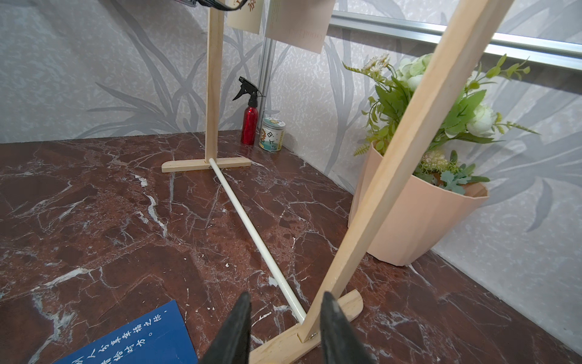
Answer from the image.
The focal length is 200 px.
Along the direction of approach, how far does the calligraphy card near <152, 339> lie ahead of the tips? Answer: about 0.069 m
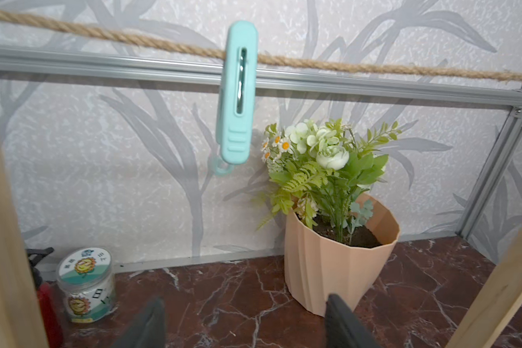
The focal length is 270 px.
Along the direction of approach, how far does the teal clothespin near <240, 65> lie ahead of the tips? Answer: about 0.058 m
